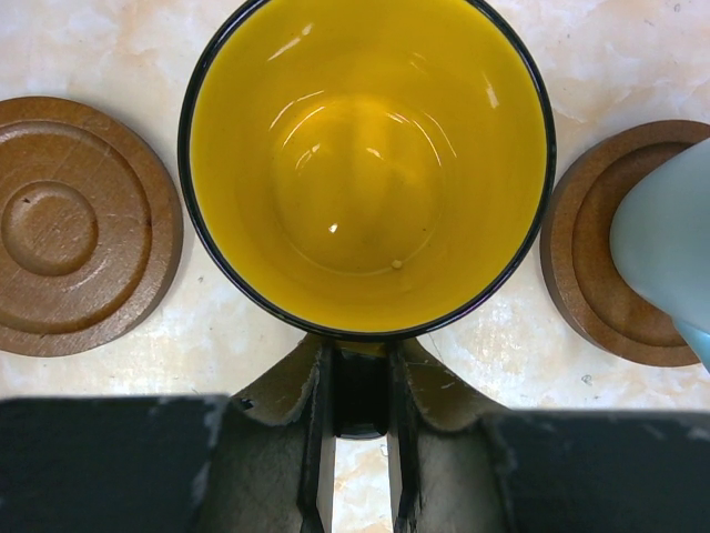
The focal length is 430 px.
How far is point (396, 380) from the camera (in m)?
0.09
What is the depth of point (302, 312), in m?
0.11
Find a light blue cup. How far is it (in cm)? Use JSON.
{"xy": [659, 238], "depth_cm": 15.3}
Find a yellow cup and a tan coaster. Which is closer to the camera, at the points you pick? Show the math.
Yellow cup: at (366, 143), depth ≈ 14.8 cm
Tan coaster: at (92, 215), depth ≈ 18.5 cm
Compare the depths: 14.8 < 18.5
Closer to the camera: yellow cup
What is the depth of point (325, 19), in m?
0.11
